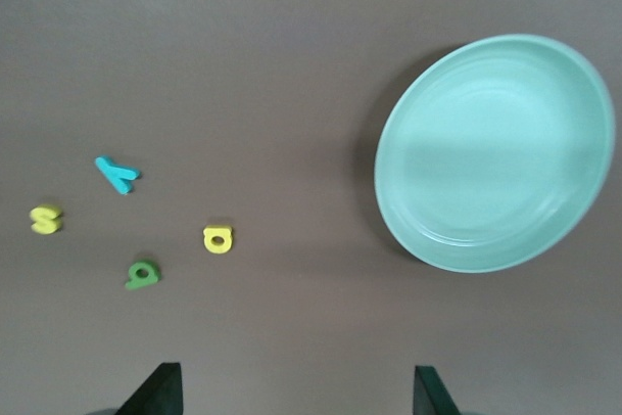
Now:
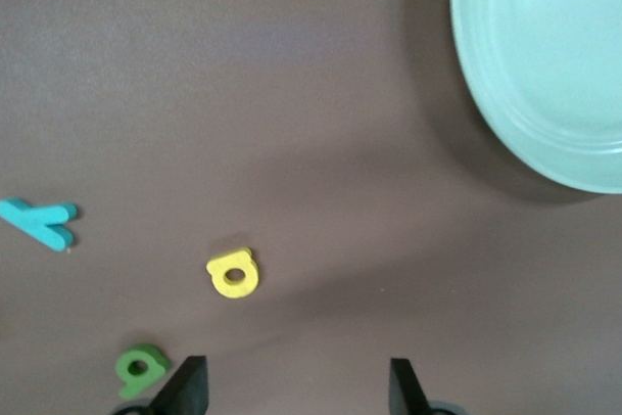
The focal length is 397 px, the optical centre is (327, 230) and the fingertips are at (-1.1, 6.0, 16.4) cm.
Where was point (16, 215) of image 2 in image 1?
[105, 167]
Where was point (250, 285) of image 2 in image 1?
[225, 248]
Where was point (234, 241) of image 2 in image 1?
[225, 220]
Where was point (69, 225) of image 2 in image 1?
[133, 181]
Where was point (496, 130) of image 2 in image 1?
[381, 208]
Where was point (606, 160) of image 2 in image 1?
[440, 246]
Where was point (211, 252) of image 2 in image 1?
[209, 222]
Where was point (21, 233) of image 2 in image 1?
[102, 176]
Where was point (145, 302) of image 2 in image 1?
[160, 237]
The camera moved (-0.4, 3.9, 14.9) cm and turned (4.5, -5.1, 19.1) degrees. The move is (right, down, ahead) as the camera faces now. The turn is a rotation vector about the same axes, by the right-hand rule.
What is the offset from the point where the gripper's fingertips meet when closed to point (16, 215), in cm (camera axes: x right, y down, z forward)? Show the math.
Same point in image 1: (105, 167)
Lens distortion: small
With the camera's turn undone = (105, 167) rotated by (-4.5, 5.1, -19.1) degrees = (146, 267)
Shift in x = 146 - 16 = 130 px
Pixels from centre = 146 - 327 = -181 px
Depth = (focal length * move right - pixels from centre * move ahead) / shift = (397 * (-0.4) - (-181) * 14.9) / 130 = (-158.8 - (-2696.9)) / 130 = 2538.1 / 130 = 19.5 cm
Right of the camera ≈ -15.5 cm
Down from the camera ≈ -0.8 cm
From the fingertips = (right, down, depth) - fingertips = (-15.5, -0.8, 19.5) - (-1.1, 6.0, 16.4) = (-14.4, -6.8, 3.1) cm
Would the fingertips close on that exact spot? no
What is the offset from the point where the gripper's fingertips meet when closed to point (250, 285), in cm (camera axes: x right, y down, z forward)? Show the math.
Same point in image 1: (225, 248)
Lens distortion: small
With the camera's turn undone = (225, 248) rotated by (-4.5, 5.1, -19.1) degrees = (277, 305)
Shift in x = 277 - 250 = 27 px
Pixels from centre = 277 - 327 = -50 px
Depth = (focal length * move right - pixels from centre * move ahead) / shift = (397 * (-0.4) - (-50) * 14.9) / 27 = (-158.8 - (-745)) / 27 = 586.2 / 27 = 21.7 cm
Right of the camera = (x - centre x) * depth / focal length = (250 - 327) * 21.7 / 397 = -4.2 cm
Down from the camera = (y - centre y) * depth / focal length = (285 - 230) * 21.7 / 397 = 3.0 cm
From the fingertips = (right, down, depth) - fingertips = (-4.2, 3.0, 21.7) - (-1.1, 6.0, 16.4) = (-3.1, -3.0, 5.3) cm
Would the fingertips close on that exact spot? no
